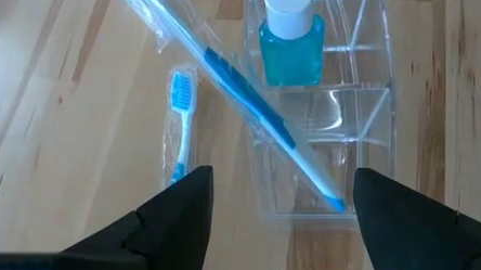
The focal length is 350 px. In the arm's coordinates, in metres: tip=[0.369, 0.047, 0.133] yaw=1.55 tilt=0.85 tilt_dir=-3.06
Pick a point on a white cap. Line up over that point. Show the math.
White cap: pixel (289, 5)
Spot straight below the gripper: (292, 249)
Offset right in the image ~ 0.006 m
Offset up in the image ~ 0.088 m
Image right, in the arm's axes = (cos(yaw), sin(yaw)) = (cos(1.55), sin(1.55)) = (0.021, 1.000)
Image up, in the arm's axes = (-sin(yaw), cos(yaw)) = (-1.000, 0.021)
Move = offset right * image right + offset up * image up = 0.006 * (0.021, 1.000) + 0.088 * (-1.000, 0.021) = (-0.088, 0.008) m
Target = tip + move = (0.369, 0.047) + (-0.088, 0.008) = (0.281, 0.055) m
Distance to move = sqrt((-0.088)**2 + 0.008**2) = 0.088 m
Lined up already (within 0.02 m)? 0.088 >= 0.02, so no
